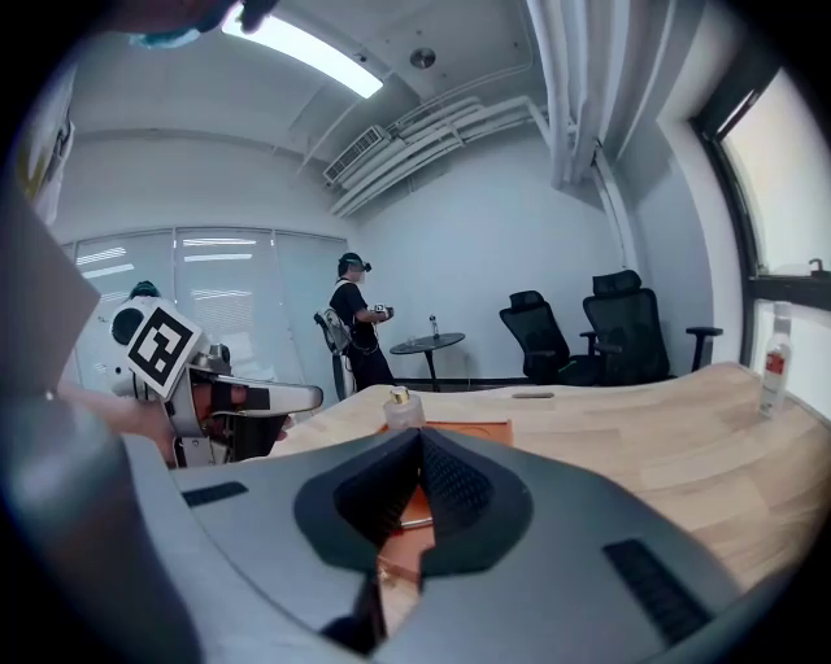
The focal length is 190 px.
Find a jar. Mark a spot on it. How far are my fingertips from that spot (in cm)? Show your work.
Where the fingertips would meet: at (406, 422), depth ≈ 10.7 cm
Jar: at (405, 407), depth ≈ 30.4 cm
Ahead = object depth - fingertip depth = 30.4 - 10.7 = 19.7 cm
Right of the fingertips ≈ -1.4 cm
Down from the fingertips ≈ 7.2 cm
Straight-line distance = √(ahead² + right² + down²) = √(19.7² + (-1.4)² + 7.2²) = 21.0 cm
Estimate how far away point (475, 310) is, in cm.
211.8
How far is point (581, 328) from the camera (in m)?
1.555
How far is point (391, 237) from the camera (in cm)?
251.8
